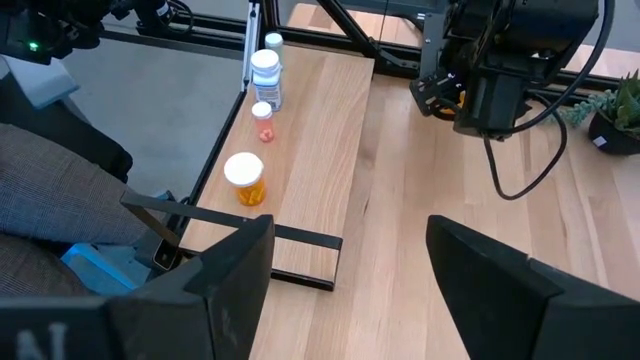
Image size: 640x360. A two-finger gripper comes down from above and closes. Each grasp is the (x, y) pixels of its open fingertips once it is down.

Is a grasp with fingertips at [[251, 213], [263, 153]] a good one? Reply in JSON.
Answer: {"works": true}

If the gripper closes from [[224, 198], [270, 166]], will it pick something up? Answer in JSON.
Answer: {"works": true}

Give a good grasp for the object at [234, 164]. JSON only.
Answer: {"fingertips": [[222, 189], [272, 172]]}

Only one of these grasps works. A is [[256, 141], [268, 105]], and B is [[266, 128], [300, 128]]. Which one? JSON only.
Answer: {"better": "A", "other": "finger_hits_object"}

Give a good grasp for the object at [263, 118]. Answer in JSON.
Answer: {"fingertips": [[247, 122], [281, 123]]}

